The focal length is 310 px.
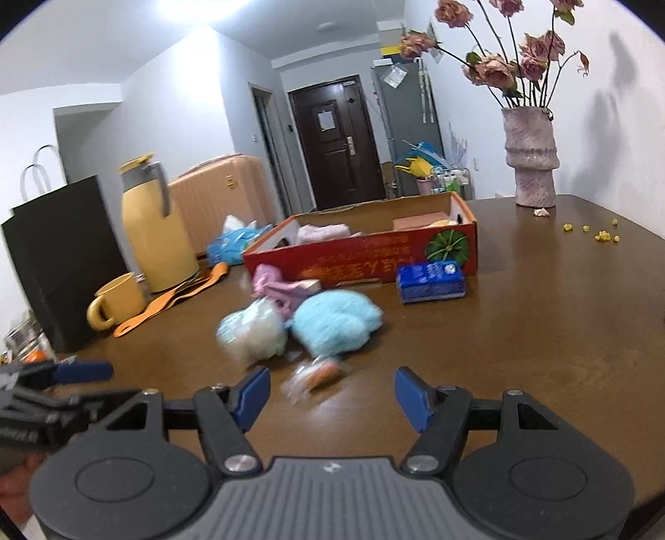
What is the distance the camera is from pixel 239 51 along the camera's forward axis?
2675 millimetres

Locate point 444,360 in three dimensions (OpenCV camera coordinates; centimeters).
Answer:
(9.5, 5.1, 25.0)

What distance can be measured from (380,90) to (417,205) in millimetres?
2798

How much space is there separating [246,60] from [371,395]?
4198 millimetres

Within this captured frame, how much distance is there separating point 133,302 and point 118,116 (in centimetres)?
364.9

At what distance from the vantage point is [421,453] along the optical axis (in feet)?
0.198

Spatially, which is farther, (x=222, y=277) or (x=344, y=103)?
(x=344, y=103)

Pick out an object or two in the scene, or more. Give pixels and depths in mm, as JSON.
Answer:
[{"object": "red box", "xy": [374, 260], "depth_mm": 391}, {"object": "brown table", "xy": [520, 332], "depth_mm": 252}, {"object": "blue puff", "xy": [335, 322], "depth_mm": 289}]

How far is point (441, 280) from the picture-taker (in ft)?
1.068

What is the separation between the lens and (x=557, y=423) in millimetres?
63

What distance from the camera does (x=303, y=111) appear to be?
4247mm

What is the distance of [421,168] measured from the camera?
2.518 meters

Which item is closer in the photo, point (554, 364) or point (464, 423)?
point (464, 423)

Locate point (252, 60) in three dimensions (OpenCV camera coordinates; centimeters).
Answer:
(-105.8, -311.7, 301.8)

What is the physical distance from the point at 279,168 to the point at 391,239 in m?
3.958

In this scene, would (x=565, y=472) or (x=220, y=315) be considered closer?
(x=565, y=472)

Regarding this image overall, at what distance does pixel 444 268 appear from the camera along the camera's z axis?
1.126 ft

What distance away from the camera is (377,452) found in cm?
18.6
